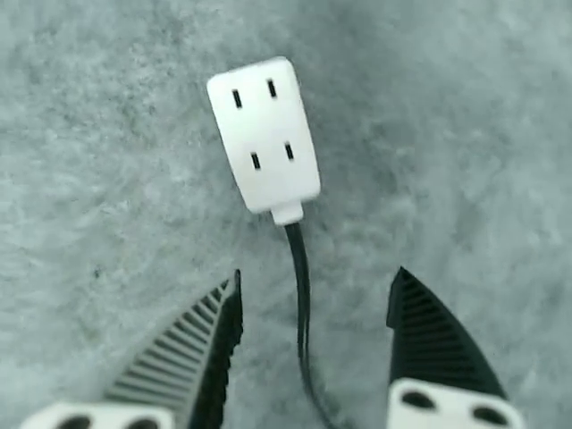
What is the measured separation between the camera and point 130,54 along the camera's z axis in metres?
0.13

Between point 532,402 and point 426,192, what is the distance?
103 mm

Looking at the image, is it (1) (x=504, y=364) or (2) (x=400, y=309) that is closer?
(2) (x=400, y=309)

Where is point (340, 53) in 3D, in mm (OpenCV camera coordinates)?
(21, -51, 131)

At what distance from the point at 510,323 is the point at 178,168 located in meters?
0.14

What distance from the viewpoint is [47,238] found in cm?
14.5

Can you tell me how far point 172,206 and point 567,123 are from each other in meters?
0.14

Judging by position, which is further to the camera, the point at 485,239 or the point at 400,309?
the point at 485,239

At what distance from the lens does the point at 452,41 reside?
0.428 ft

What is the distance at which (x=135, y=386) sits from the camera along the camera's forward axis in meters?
0.08

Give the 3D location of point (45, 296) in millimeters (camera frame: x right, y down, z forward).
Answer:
(-85, 31, 149)

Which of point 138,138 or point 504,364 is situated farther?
point 504,364

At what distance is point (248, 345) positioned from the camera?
0.511 ft

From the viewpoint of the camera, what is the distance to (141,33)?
0.13 meters

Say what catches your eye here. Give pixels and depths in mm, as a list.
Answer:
- white outlet block [264, 134]: 124 mm

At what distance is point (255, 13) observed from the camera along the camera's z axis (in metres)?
0.13

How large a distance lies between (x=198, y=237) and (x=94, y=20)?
77 millimetres

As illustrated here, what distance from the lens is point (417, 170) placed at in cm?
14.2
